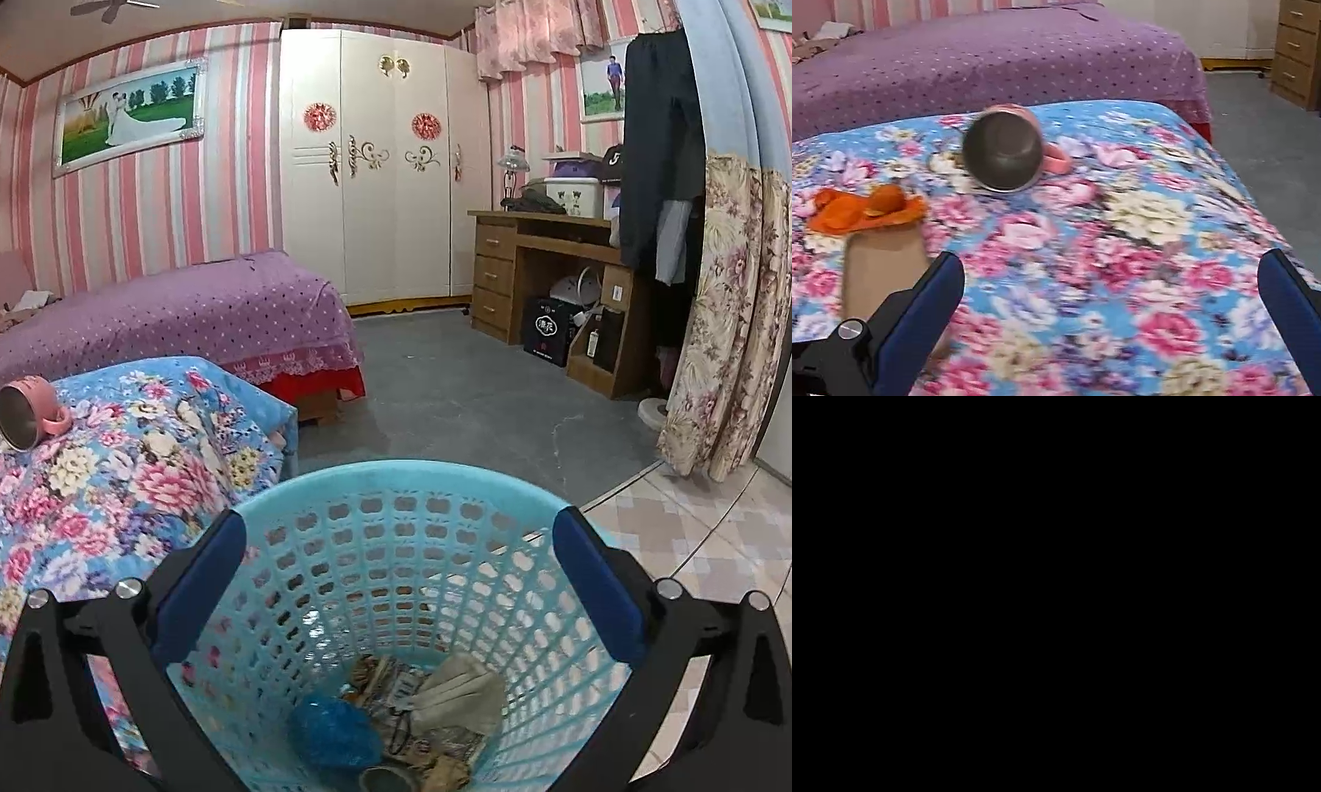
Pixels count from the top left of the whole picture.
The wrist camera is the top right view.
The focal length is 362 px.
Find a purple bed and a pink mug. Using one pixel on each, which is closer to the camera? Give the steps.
Purple bed: at (946, 64), depth ≈ 93.6 cm
Pink mug: at (1007, 157), depth ≈ 34.9 cm
Compare the depths: 34.9 < 93.6
Closer: pink mug
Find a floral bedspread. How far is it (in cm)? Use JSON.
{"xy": [1138, 227], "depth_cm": 27.4}
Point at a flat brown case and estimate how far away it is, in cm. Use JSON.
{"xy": [885, 279], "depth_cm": 21.6}
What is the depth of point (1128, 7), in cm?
229.8
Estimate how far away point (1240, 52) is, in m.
2.637
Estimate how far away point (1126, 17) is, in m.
1.453
